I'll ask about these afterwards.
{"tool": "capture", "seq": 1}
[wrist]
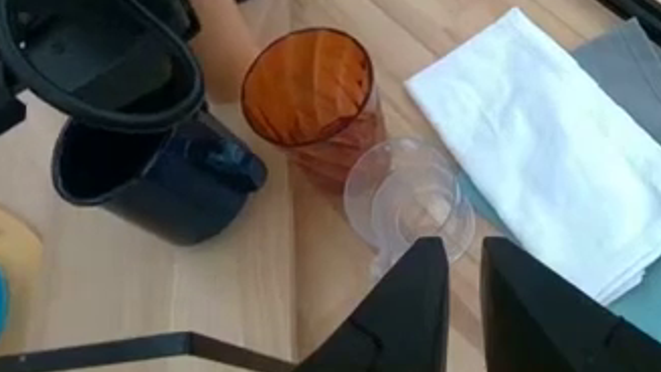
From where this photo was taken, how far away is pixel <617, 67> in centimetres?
47.2

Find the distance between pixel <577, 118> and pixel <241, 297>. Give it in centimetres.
26.9

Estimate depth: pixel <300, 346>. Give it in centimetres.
47.7

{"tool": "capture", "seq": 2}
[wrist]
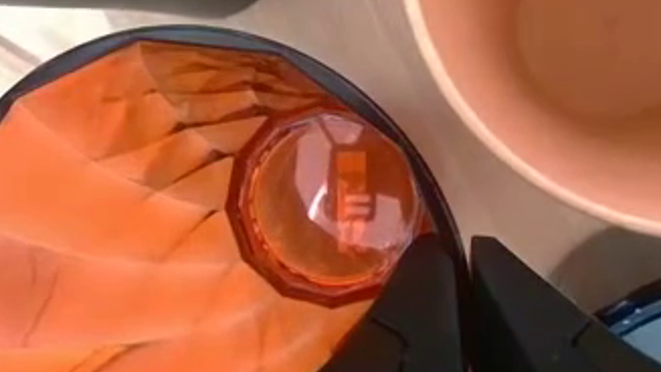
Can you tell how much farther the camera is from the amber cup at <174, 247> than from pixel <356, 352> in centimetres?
6.9

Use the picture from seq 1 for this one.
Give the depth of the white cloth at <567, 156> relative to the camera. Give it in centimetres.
45.0

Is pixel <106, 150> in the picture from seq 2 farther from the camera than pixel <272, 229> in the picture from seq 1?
No

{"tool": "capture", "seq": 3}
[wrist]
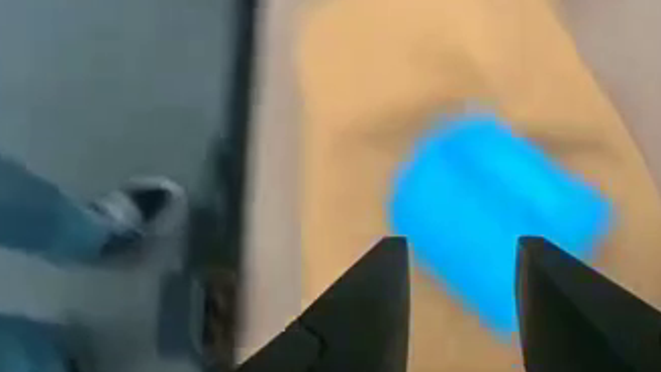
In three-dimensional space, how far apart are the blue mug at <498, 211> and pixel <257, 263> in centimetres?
17.8

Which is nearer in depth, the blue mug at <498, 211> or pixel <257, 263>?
blue mug at <498, 211>

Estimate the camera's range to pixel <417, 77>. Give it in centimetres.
37.4

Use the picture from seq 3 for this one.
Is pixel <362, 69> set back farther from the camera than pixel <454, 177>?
Yes

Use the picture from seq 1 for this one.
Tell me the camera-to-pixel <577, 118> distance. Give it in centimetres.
45.8

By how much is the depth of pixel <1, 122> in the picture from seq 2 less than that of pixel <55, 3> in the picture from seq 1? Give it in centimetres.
13.5

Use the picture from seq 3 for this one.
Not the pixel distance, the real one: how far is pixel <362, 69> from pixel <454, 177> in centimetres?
11.5

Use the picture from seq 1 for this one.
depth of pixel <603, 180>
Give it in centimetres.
43.2

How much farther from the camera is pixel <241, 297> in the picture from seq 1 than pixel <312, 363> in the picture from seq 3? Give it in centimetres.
39.1

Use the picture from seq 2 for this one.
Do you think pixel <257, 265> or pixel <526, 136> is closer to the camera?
pixel <526, 136>

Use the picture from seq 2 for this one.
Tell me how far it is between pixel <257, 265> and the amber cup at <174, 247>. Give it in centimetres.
1.7

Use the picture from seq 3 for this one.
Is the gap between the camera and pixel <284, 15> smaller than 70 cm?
Yes

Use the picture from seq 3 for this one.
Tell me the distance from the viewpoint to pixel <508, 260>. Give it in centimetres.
28.4

